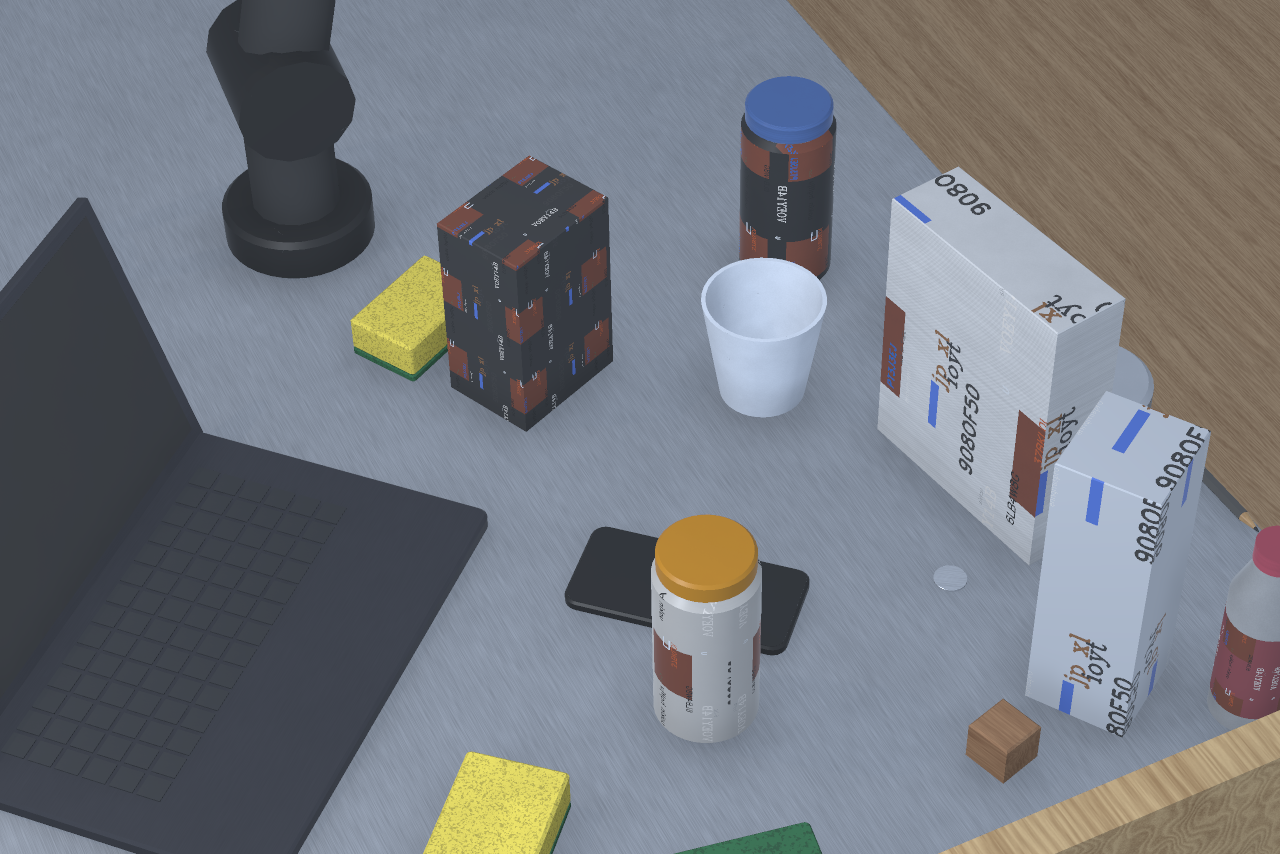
What's the depth of the box at x=1115, y=561 in this frame? Answer: Around 5.3 ft
How far off is the cup at x=763, y=314 from the sponge at x=405, y=322? Answer: Around 0.8 ft
Does the jar at x=706, y=628 appear closer to the camera than the cup at x=763, y=314 in this picture? Answer: Yes
Estimate the distance that separates the box at x=1115, y=561 and the jar at x=706, y=628. Answer: Around 0.8 ft
